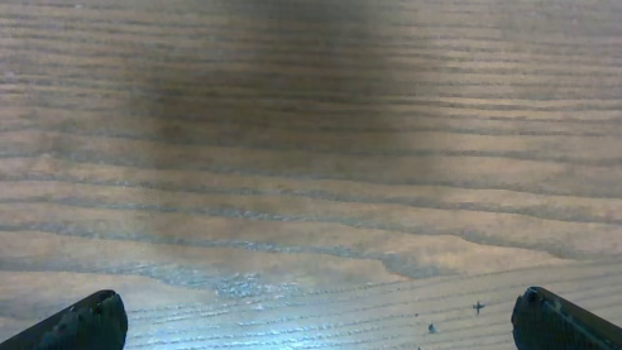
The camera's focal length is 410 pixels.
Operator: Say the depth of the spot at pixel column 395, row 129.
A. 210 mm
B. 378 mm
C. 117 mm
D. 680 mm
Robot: A
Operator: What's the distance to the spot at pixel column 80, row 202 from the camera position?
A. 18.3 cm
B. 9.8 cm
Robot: A
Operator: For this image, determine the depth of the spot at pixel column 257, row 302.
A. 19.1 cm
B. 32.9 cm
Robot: A
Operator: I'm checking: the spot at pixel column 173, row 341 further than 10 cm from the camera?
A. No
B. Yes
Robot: B
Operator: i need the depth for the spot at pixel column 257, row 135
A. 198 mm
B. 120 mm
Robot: A
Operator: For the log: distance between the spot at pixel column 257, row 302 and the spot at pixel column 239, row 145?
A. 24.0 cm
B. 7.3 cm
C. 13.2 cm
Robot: B
